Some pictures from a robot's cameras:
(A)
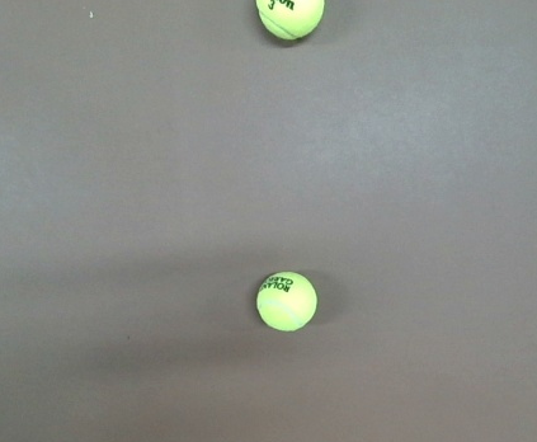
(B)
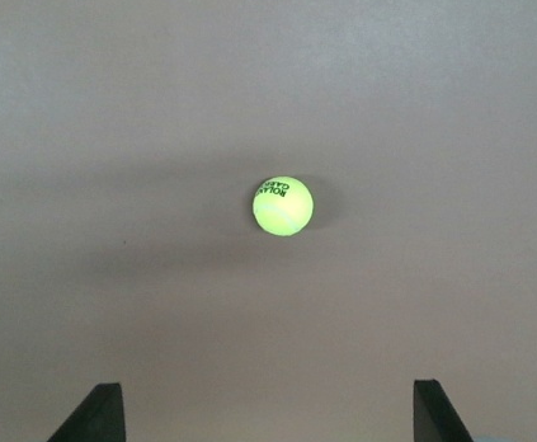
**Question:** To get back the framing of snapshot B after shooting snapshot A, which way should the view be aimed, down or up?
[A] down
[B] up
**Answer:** A

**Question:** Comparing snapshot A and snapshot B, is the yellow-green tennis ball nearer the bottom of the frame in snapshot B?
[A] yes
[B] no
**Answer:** B

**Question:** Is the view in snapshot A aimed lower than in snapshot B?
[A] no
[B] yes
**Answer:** A

